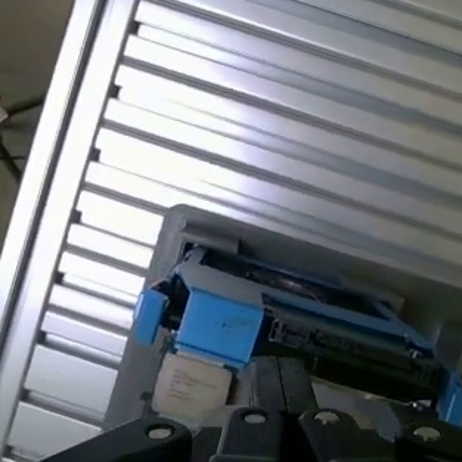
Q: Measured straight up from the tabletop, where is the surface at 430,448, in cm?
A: 25.6 centimeters
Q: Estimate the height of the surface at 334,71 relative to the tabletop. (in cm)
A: 0.0 centimeters
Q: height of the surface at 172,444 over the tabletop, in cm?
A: 25.7 centimeters
